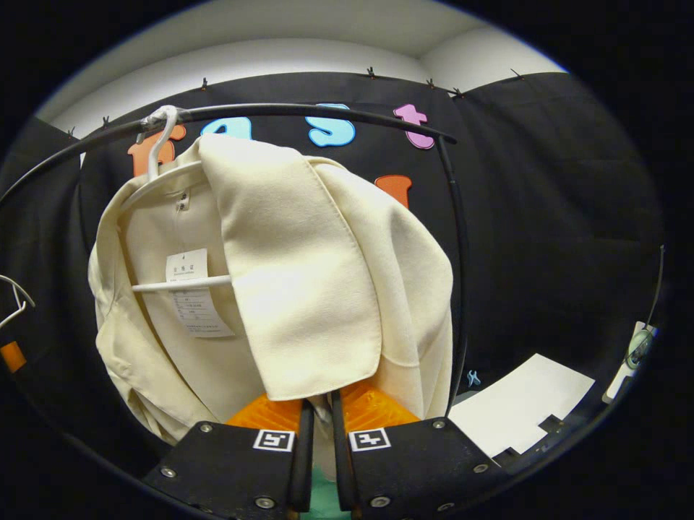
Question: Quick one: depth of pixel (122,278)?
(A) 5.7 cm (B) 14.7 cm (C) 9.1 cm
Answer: B

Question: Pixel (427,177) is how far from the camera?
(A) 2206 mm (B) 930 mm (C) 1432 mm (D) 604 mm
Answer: B

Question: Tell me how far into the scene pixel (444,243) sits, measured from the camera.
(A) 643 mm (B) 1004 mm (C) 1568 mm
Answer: B

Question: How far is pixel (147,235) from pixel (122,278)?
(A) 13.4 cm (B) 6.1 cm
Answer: B

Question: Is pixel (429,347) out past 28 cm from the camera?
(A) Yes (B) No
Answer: B

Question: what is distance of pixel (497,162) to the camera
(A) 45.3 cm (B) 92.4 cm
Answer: B

